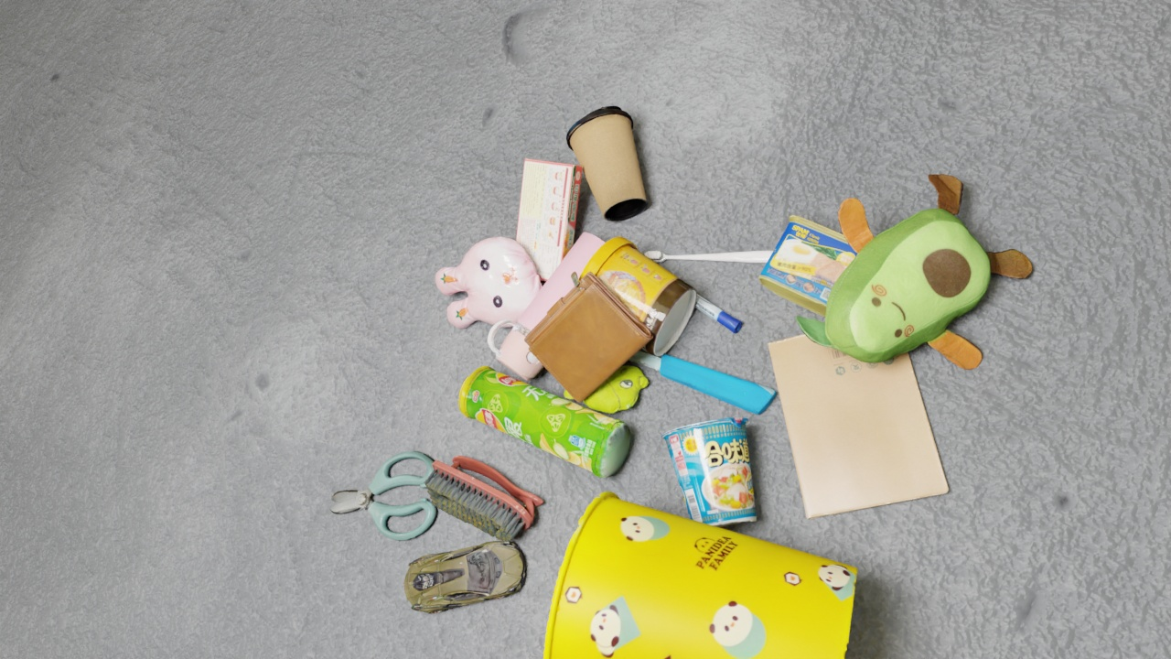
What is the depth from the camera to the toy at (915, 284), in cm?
89.1
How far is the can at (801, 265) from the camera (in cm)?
96.6
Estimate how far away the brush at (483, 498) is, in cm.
103.7
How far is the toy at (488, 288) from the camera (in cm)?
112.2
